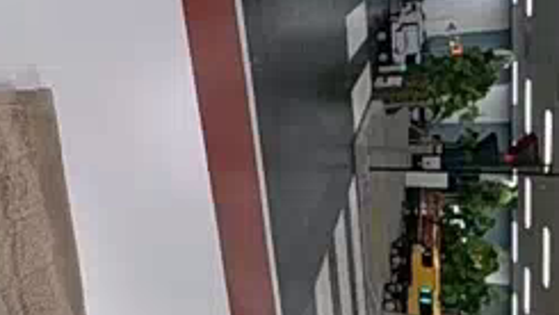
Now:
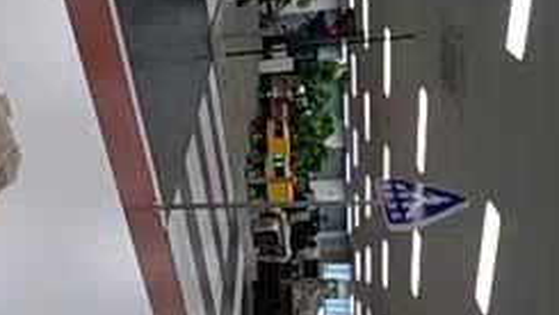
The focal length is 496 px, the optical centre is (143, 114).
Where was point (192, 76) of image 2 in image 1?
[330, 187]
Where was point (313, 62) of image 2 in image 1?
[473, 181]
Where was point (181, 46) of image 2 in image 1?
[322, 159]
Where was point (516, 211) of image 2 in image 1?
out of view
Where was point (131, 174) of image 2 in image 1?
[253, 305]
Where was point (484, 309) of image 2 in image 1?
out of view
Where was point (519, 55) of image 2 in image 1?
out of view
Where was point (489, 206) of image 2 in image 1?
out of view
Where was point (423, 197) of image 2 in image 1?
out of view
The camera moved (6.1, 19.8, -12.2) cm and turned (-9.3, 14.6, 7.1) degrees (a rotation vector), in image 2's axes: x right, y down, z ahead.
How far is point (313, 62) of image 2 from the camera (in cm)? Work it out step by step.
In image 1: (473, 181)
Lens distortion: small
Without the rotation = (473, 181) rotated by (9.3, -14.6, -7.1) degrees = (314, 68)
Shift in y = 68 - 62 = 6 px, too small to triangulate
Depth ≈ 1297.1 cm
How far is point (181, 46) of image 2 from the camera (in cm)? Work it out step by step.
In image 1: (322, 159)
Lens distortion: small
Without the rotation = (322, 159) rotated by (9.3, -14.6, -7.1) degrees = (188, 64)
Shift in y = 64 - 46 = 18 px
Pixels from centre = 64 - 114 = -50 px
Depth = (focal length × move down - pixels from centre × move ahead) / shift = (496 × 19.8 - (-50) × (-12.2)) / 18 = (9820.8 - 610) / 18 = 9210.8 / 18 = 511.7 cm
